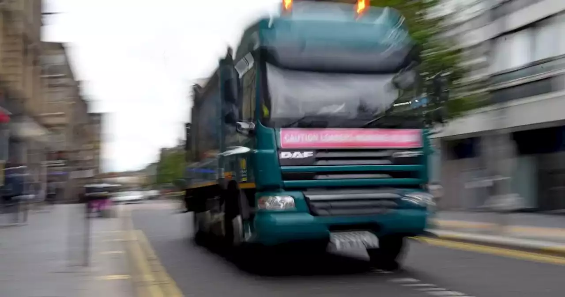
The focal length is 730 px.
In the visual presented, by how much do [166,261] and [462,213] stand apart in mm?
17872

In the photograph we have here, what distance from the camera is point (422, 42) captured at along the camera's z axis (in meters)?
17.2

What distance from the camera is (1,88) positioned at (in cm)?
3447

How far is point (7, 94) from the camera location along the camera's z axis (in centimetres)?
3591

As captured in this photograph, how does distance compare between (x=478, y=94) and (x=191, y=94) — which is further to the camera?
(x=478, y=94)

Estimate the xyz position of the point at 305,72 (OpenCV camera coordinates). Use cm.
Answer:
(28, -93, 886)

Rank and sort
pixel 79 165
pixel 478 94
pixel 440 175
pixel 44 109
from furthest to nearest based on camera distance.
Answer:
pixel 44 109 > pixel 440 175 > pixel 478 94 > pixel 79 165

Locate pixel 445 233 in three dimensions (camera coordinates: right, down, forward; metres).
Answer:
(3.63, 1.88, 16.16)

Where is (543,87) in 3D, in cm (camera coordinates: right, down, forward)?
(814, -189, 2269)

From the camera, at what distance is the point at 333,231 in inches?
345

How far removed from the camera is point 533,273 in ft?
31.2

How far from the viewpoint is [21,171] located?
21.4m

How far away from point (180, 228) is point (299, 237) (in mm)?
12744

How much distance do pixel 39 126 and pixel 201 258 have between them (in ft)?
121

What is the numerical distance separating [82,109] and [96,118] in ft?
166

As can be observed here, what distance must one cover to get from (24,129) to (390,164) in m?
35.5

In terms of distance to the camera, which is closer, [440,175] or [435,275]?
[435,275]

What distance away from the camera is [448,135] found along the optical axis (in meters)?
28.8

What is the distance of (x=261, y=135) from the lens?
867cm

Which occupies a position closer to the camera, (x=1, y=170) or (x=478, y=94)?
(x=478, y=94)

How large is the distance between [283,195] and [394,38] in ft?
8.41

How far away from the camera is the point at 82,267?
32.9 ft

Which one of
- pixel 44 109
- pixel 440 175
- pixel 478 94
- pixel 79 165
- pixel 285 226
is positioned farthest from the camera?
pixel 44 109
